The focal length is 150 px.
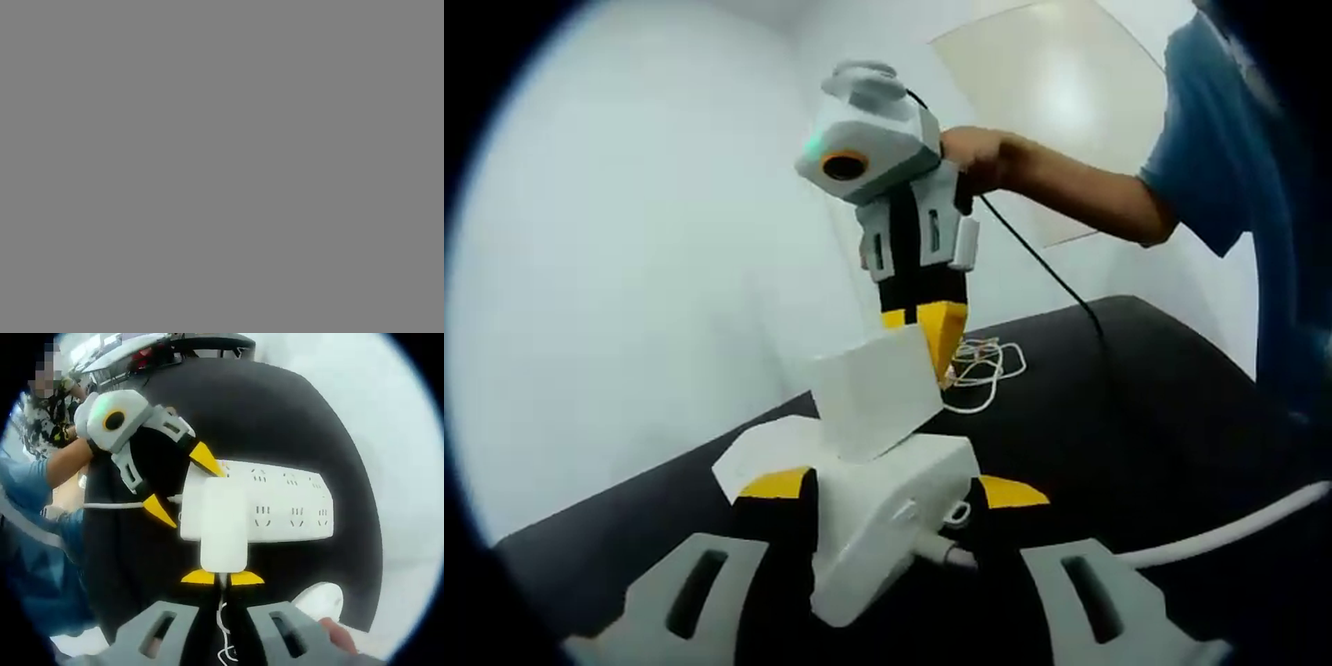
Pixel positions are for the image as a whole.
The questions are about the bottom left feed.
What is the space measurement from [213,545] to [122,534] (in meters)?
0.146

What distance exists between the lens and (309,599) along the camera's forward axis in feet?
0.497

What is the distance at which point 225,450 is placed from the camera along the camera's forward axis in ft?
0.695

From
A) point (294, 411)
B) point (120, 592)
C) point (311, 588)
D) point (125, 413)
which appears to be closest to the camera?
point (125, 413)

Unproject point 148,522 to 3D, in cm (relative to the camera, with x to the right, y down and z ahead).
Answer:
(-9.6, 2.8, 16.9)

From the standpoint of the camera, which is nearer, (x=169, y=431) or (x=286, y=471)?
(x=169, y=431)

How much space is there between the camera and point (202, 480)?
0.158m

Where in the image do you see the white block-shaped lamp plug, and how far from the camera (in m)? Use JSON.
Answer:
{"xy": [222, 519], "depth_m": 0.096}

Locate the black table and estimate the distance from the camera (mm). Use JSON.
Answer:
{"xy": [277, 409], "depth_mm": 263}

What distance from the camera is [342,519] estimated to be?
207 mm

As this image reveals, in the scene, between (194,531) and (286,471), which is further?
(286,471)

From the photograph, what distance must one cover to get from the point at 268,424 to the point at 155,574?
12.02 inches

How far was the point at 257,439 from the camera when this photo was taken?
22.7cm

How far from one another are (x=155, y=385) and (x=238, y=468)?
1.064ft

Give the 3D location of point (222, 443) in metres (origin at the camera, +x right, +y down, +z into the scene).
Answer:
(-0.001, -0.088, 0.215)

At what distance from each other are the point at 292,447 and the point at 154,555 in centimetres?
27.7

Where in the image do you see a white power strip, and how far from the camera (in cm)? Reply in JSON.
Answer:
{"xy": [291, 505], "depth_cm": 16.3}

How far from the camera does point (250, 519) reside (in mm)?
156

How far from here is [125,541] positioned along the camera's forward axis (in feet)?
0.516

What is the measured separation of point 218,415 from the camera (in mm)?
233
